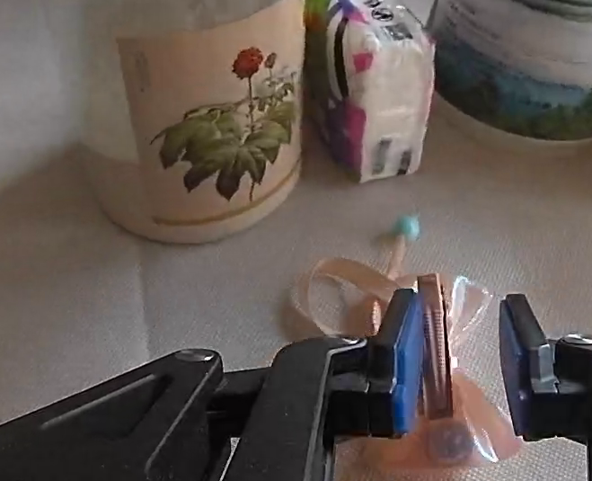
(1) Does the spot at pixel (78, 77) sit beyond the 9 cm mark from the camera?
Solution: Yes.
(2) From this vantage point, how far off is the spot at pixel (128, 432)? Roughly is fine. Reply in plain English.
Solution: The estimated depth of the spot at pixel (128, 432) from the camera is 8 cm.
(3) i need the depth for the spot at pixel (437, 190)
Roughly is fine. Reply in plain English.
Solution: The spot at pixel (437, 190) sits 21 cm from the camera.
